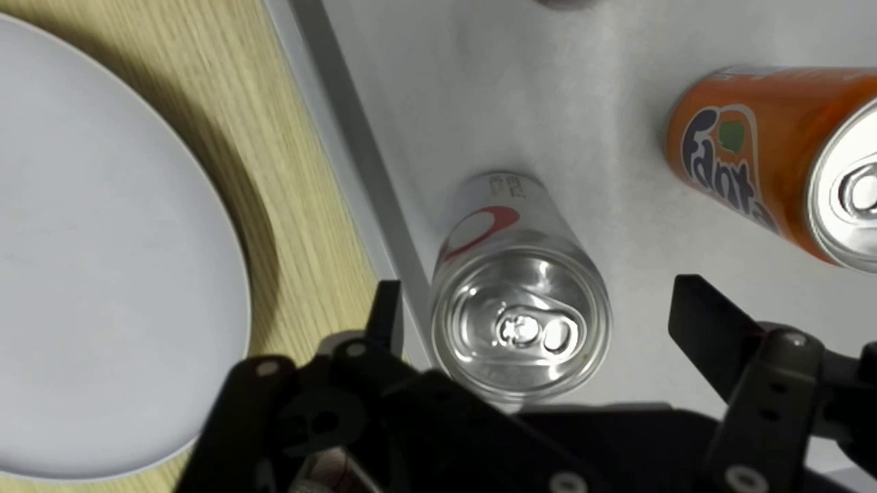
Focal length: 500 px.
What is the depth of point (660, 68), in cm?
22.1
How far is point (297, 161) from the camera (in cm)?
24.6
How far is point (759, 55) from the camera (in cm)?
21.7
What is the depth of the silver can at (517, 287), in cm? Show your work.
True size ≈ 5.1 cm
Opposite edges: (432, 287), (605, 287)
Apparent size = 605 - 432 = 173 px
Depth = focal length · true size / apparent size = 500 · 5.1 / 173 = 14.7 cm
